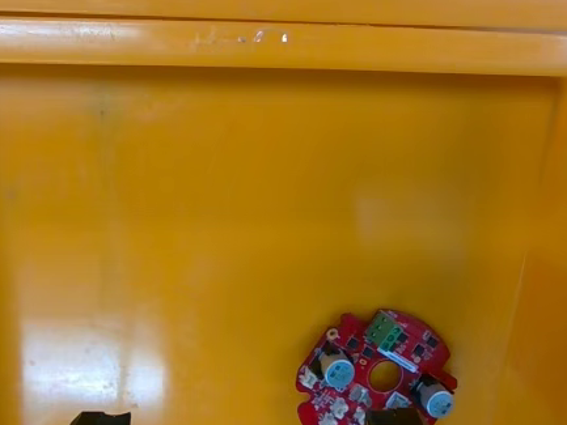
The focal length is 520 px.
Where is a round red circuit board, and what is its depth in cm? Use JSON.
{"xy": [335, 421], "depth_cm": 28.4}
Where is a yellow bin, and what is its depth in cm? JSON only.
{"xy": [187, 89], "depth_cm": 24.0}
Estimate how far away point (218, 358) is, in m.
0.286
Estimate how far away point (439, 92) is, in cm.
24.9
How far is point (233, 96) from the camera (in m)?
0.243
